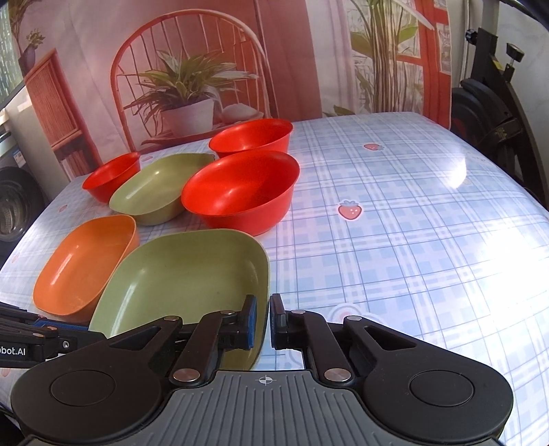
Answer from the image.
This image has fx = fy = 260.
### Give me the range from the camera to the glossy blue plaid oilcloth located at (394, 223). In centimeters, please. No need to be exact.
about 23 cm

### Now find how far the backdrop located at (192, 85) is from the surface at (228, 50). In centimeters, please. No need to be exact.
about 12 cm

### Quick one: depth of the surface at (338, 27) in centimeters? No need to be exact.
about 42 cm

